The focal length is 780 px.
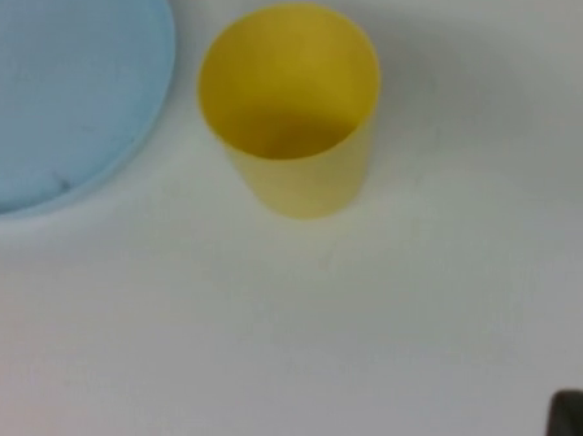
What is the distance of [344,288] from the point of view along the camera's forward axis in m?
0.38

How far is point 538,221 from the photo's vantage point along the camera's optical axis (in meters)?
0.38

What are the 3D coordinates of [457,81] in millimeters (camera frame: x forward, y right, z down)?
(409, 86, -71)

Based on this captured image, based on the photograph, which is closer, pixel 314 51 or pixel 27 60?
pixel 314 51

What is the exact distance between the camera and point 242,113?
0.38m

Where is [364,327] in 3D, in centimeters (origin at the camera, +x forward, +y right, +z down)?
(36.8, 3.4, 5.2)

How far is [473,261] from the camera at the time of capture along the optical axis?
0.37 meters

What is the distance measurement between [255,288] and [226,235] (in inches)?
1.26

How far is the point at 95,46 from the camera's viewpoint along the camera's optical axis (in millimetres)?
441

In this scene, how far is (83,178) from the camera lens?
0.41 meters

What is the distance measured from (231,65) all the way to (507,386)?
0.19 meters

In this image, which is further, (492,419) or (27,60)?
(27,60)

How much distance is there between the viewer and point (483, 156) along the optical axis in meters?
0.39

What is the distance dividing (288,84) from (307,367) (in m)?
0.14

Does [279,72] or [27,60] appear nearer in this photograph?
[279,72]

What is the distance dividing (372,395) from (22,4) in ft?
0.97

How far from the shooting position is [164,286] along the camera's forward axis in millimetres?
387

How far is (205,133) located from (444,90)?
0.13 m

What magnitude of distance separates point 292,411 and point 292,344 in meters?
0.03

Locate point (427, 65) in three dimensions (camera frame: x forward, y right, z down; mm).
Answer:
(414, 72, -81)

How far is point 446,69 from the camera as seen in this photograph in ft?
1.35
